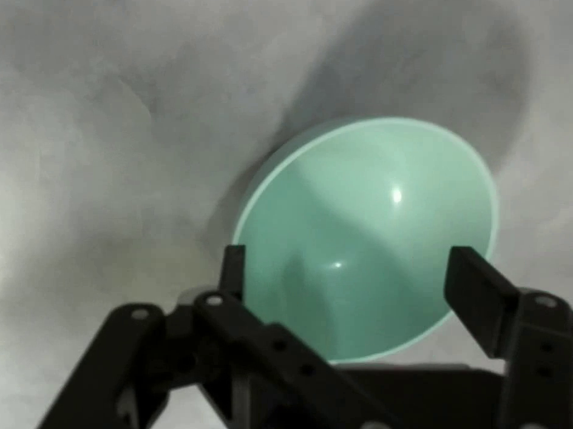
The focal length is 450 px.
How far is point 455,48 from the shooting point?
0.284 metres

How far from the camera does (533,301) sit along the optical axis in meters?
0.122

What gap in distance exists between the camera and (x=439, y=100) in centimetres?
29.7

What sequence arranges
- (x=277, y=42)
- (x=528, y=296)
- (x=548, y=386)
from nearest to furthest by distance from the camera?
(x=548, y=386) → (x=528, y=296) → (x=277, y=42)

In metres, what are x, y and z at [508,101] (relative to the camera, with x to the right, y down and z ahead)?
(0.151, -0.077, 0.309)

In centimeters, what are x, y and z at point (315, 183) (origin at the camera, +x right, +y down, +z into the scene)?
(1.8, -1.9, 27.9)

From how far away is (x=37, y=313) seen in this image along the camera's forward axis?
29.6 cm

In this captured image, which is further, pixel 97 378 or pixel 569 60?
pixel 569 60

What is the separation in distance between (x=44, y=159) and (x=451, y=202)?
236 mm

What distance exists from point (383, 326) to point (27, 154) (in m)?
0.233

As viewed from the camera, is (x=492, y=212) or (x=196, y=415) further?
(x=196, y=415)

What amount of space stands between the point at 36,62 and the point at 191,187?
0.109 metres

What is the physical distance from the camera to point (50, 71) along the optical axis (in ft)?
0.771

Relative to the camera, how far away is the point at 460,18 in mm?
276

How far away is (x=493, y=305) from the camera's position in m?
0.134

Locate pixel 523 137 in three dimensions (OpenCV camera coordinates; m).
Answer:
(0.168, -0.055, 0.325)

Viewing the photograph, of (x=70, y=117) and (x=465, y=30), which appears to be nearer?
(x=70, y=117)

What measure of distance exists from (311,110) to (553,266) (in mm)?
263

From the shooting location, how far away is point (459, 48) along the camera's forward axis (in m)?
0.285

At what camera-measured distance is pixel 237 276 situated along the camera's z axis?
13.5 cm

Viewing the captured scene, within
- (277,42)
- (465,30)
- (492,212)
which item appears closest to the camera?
(492,212)

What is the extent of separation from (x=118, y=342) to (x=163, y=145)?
0.609 ft

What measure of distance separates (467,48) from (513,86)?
0.047 meters
